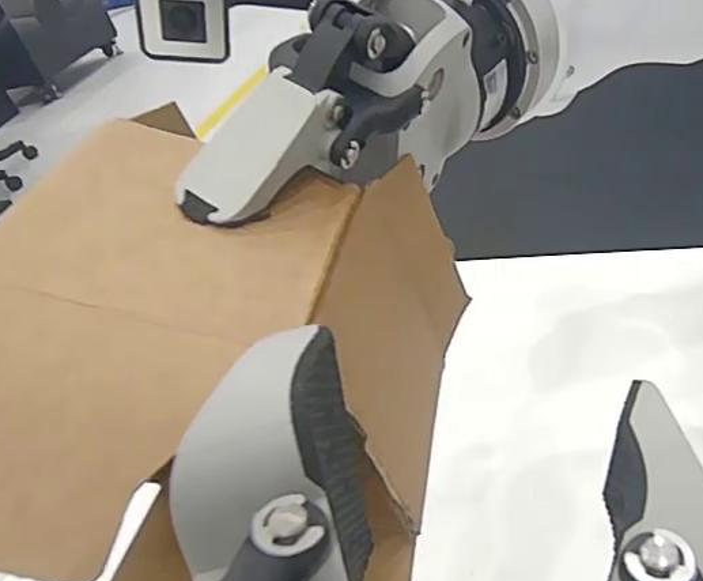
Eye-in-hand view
### Check if the carton at x=128, y=310 is closer to camera than the table at x=657, y=328. (Y/N)
Y

### In this picture, how far from the camera is pixel x=310, y=489?
Approx. 9.7cm

### Please give distance of the table at x=657, y=328 from the carton at x=128, y=310.
Approx. 43.3cm

